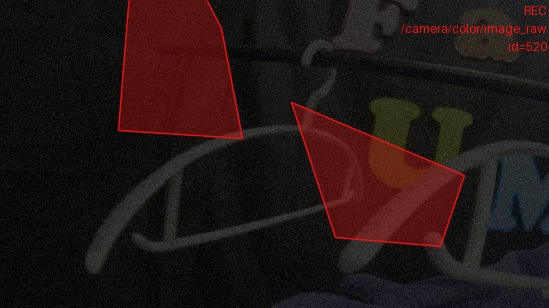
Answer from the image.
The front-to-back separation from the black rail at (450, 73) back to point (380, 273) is sixty-eight centimetres.
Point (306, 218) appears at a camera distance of one hundred centimetres.
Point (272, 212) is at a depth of one hundred three centimetres.
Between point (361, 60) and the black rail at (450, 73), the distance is eight centimetres.
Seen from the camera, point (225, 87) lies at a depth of one hundred eleven centimetres.
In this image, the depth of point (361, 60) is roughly twenty-seven centimetres.
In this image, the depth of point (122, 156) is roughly eighty-four centimetres.
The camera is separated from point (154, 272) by forty-seven centimetres.
